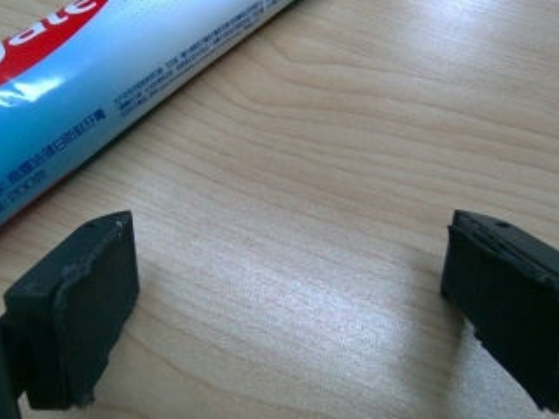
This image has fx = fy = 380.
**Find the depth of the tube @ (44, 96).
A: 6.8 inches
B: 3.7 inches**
B: 3.7 inches

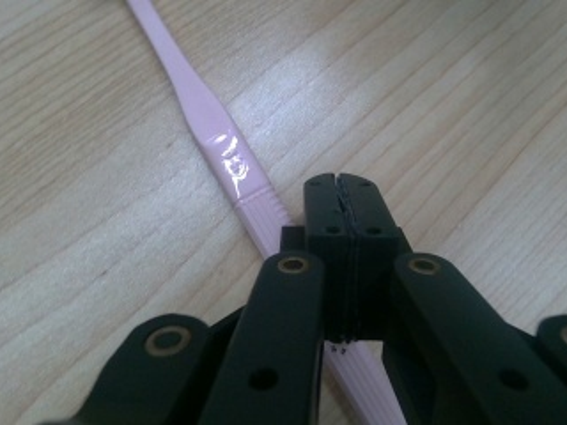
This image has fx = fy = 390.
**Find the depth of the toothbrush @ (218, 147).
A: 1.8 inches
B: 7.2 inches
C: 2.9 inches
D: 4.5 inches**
D: 4.5 inches

